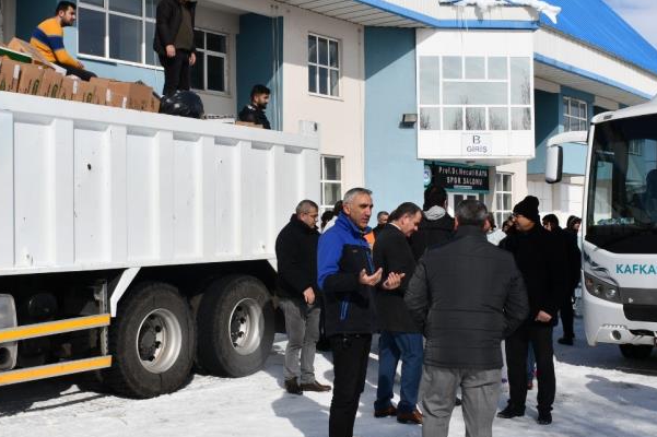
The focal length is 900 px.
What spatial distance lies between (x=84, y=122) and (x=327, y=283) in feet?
9.72

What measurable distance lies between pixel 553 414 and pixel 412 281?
3.08 meters

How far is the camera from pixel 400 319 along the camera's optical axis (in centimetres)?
723

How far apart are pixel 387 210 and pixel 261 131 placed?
480 inches

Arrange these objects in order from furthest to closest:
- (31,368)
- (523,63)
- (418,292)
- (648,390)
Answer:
1. (523,63)
2. (648,390)
3. (31,368)
4. (418,292)

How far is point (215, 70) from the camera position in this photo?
18962mm

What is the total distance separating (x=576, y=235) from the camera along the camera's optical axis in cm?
1518

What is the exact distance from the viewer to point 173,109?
344 inches

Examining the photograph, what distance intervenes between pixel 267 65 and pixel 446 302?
14.2 meters

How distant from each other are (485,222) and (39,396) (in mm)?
5067

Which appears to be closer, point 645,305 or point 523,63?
point 645,305

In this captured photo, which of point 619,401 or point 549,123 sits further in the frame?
point 549,123

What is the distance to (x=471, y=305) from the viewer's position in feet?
17.3

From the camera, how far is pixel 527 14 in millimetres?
23497

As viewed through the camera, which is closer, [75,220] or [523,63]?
[75,220]

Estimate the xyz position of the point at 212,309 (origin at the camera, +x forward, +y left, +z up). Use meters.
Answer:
(9.12, 1.18, -0.93)

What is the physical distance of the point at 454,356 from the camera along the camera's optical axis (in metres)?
5.30

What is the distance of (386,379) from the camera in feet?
25.5

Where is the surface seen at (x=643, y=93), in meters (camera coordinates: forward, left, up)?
(33.60, -11.54, 4.58)

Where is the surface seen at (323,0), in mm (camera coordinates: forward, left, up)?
(19121, 118, 4583)

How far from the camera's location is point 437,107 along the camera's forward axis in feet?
74.8

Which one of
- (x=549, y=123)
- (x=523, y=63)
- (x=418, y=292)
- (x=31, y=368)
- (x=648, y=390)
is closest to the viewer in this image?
(x=418, y=292)

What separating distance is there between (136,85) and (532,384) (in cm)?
499
